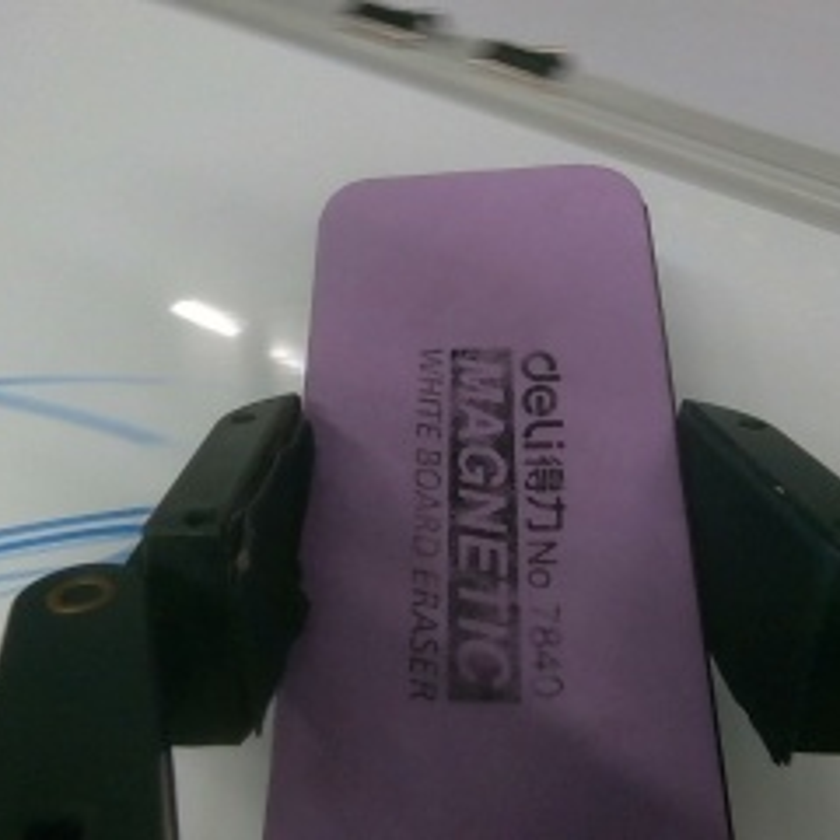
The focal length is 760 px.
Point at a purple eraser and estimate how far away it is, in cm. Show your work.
Location: (498, 691)
Endpoints: (313, 504), (680, 504)
Apparent size = 680 - 313 = 367 px
Physical size ≈ 4.2 cm
Depth = focal length · physical size / apparent size = 760 · 4.2 / 367 = 8.7 cm
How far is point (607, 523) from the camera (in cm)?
8.4
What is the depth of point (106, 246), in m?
0.154
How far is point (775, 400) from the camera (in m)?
0.133
